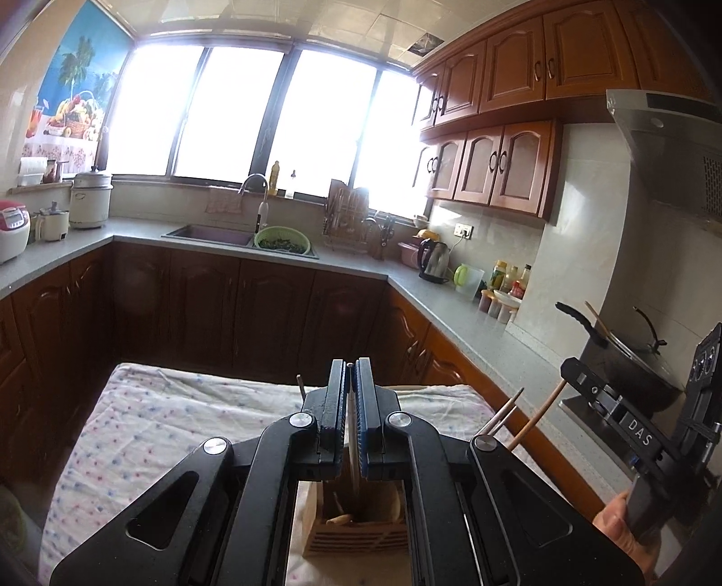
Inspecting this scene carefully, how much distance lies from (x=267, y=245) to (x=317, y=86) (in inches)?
50.49

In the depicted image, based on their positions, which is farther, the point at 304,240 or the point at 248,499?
the point at 304,240

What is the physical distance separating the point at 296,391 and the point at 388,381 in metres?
0.804

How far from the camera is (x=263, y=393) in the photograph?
0.460 meters

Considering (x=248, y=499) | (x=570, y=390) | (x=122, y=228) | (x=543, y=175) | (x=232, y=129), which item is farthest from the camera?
(x=232, y=129)

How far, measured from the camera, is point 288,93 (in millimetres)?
1579

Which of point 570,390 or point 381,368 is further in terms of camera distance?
point 381,368

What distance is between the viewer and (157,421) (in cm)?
32.1

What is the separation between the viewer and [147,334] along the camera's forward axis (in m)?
1.192

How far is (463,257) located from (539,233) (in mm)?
593

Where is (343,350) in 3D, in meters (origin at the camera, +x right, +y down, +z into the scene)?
(-0.021, 0.291, 1.468)

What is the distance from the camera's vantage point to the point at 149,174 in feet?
4.869

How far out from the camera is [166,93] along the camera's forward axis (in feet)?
4.301

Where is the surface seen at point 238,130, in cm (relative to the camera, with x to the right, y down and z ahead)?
(-76.4, -116.5, 160.5)

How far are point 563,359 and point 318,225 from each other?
1.520 meters

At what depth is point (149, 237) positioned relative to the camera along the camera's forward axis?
1072 millimetres

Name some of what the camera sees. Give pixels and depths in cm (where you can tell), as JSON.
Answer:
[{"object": "thin pale chopstick", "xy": [351, 424]}, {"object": "wooden utensil holder", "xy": [357, 534], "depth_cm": 18.2}, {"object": "kettle", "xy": [436, 262], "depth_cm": 148.3}, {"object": "wok", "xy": [632, 356]}, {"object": "floral cloth", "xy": [149, 433], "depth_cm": 29.5}, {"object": "sink", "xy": [212, 235]}]

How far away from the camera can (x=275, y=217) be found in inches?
65.19
